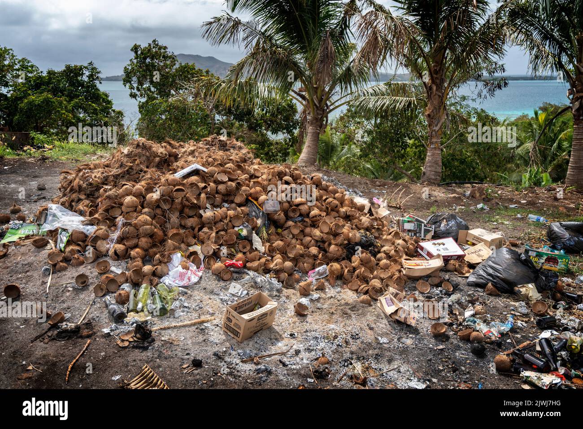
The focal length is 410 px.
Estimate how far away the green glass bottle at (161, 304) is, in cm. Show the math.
Opposite edges: (156, 290), (156, 315)
Real size ~ 26.4 cm
Size in pixels = 315 - 290 = 25 px
Distance = focal length * real size / size in pixels = 410 * 26.4 / 25 = 433.0 cm
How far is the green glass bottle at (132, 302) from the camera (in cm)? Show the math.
Opposite edges: (132, 289), (131, 311)
Real size ~ 24.1 cm
Size in pixels = sqrt((132 - 131)**2 + (311 - 289)**2) = 22 px
Distance = focal length * real size / size in pixels = 410 * 24.1 / 22 = 449.1 cm
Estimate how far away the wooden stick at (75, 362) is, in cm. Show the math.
Opposite edges: (90, 339), (65, 380)
Real size ~ 42.2 cm
Size in pixels = sqrt((90 - 65)**2 + (380 - 339)**2) = 48 px
Distance = focal length * real size / size in pixels = 410 * 42.2 / 48 = 360.5 cm
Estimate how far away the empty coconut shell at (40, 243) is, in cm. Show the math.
Opposite edges: (32, 244), (48, 240)
Real size ~ 22.5 cm
Size in pixels = sqrt((48 - 32)**2 + (244 - 240)**2) = 16 px
Distance = focal length * real size / size in pixels = 410 * 22.5 / 16 = 576.6 cm
